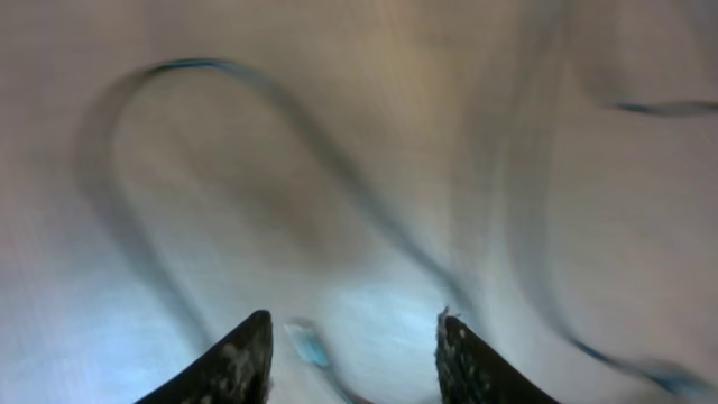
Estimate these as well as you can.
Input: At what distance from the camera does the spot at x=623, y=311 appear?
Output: Approximately 27.6 cm
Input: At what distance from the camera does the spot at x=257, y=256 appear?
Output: Approximately 25.3 cm
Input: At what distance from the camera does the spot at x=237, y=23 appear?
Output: Approximately 25.6 cm
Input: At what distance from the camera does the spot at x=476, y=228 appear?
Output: Approximately 26.8 cm
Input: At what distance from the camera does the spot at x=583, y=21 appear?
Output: Approximately 28.0 cm
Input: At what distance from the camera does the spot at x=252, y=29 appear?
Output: Approximately 25.7 cm
